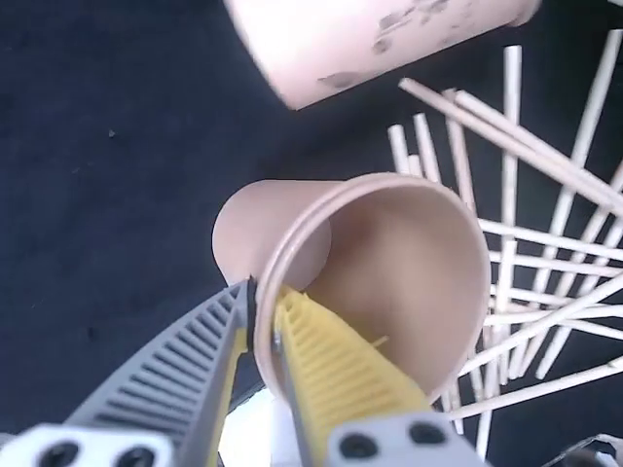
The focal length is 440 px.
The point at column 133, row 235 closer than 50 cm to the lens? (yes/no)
Yes
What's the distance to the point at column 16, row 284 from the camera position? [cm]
24.2
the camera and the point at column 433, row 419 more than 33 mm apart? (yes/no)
Yes
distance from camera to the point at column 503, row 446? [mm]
295
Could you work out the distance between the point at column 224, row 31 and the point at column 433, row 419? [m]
0.176
